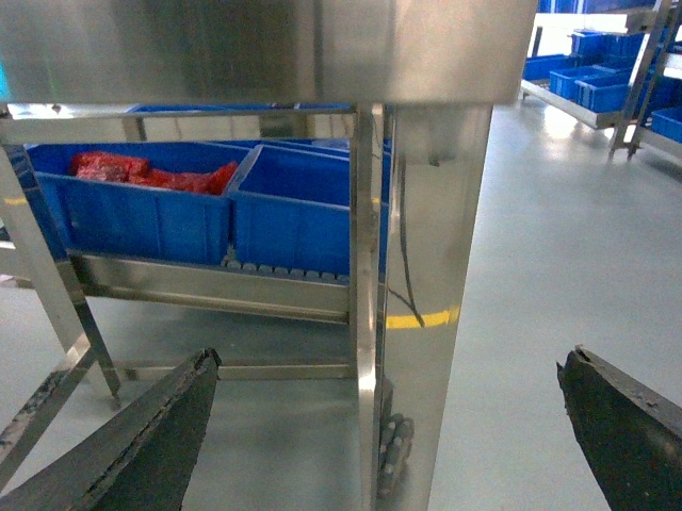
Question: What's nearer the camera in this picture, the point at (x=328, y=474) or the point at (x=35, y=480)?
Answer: The point at (x=35, y=480)

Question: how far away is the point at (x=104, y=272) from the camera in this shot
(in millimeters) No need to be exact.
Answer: 910 millimetres

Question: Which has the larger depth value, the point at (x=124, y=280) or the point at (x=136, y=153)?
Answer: The point at (x=136, y=153)

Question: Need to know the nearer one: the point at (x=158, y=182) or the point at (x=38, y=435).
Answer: The point at (x=38, y=435)

